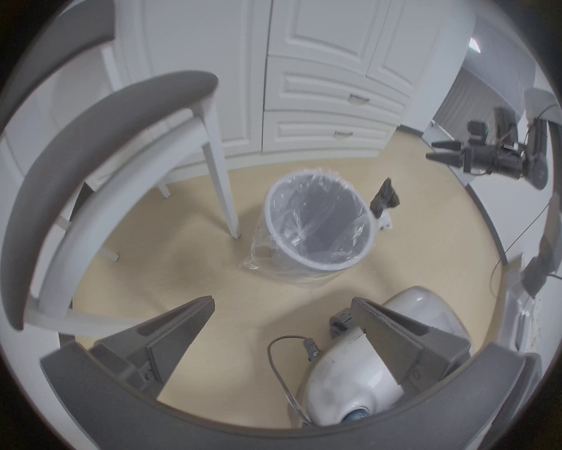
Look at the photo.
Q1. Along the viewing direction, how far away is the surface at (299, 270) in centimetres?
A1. About 25.3 centimetres

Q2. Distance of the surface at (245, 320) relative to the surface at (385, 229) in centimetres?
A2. About 65.4 centimetres

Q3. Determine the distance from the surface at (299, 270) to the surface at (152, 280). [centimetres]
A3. About 47.8 centimetres

